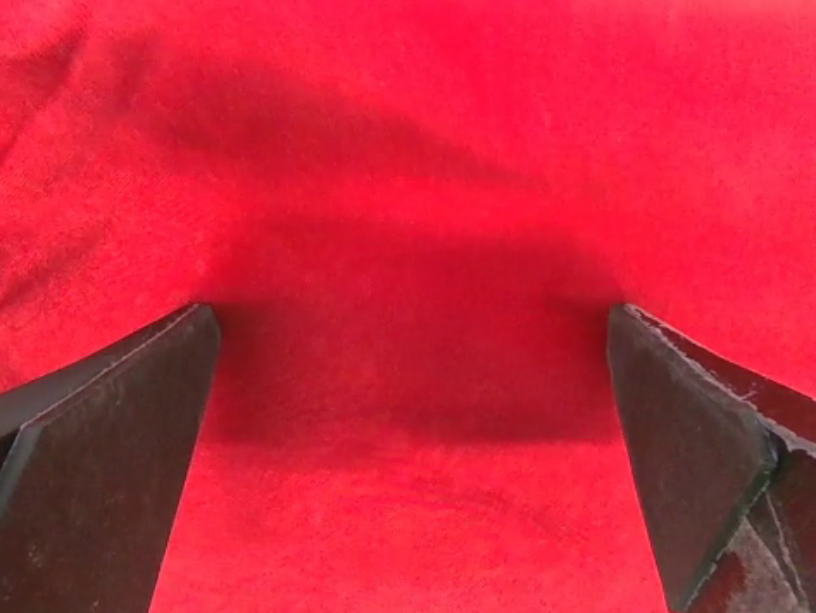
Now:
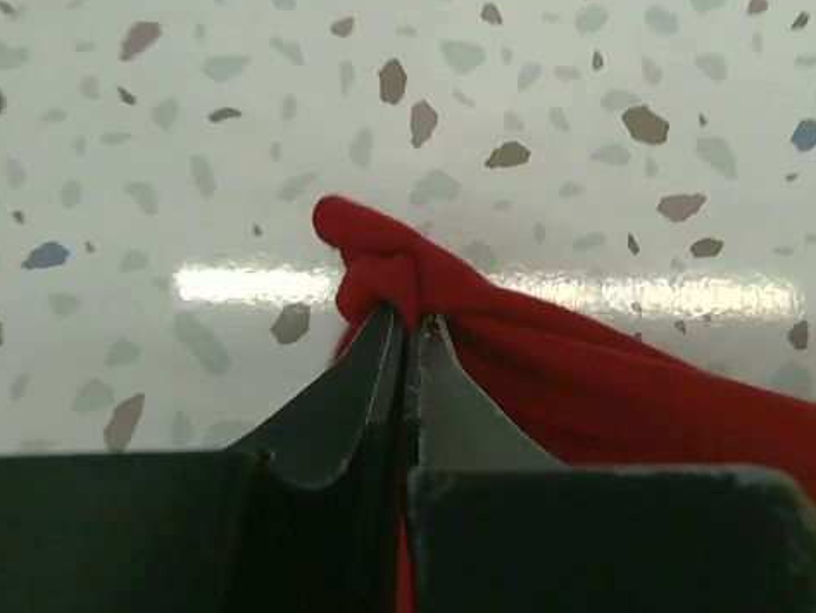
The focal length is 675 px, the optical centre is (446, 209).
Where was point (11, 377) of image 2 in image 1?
out of view
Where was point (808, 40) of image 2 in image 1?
out of view
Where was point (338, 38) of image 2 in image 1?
out of view
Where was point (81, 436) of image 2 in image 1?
out of view
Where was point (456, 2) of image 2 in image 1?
out of view
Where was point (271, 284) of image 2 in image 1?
out of view
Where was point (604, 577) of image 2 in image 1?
on the gripper
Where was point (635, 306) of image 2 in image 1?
out of view
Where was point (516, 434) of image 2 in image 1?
on the gripper
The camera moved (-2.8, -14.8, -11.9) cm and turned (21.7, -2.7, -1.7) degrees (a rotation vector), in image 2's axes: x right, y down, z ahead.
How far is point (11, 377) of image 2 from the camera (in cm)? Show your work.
In image 1: out of view, so can't triangulate
Depth ~ 27.7 cm
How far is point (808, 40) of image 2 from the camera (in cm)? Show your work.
In image 1: out of view, so can't triangulate
Depth ~ 29.8 cm
